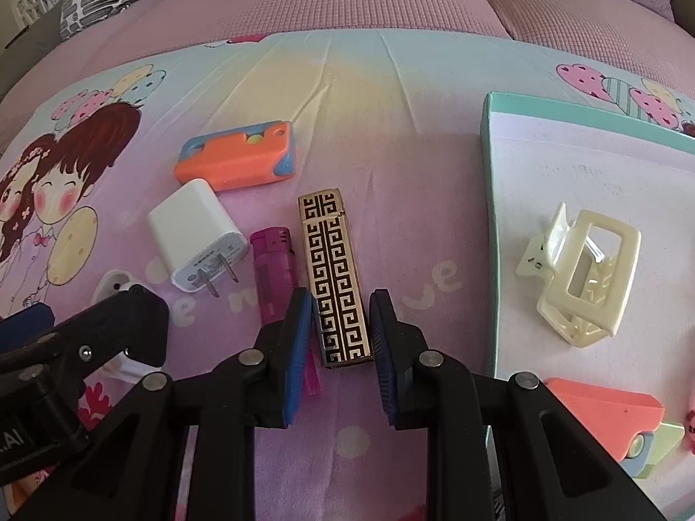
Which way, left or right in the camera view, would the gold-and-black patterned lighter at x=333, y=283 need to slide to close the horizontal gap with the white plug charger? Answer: Left
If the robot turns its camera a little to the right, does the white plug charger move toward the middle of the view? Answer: No
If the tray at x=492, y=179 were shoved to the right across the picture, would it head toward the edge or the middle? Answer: The edge
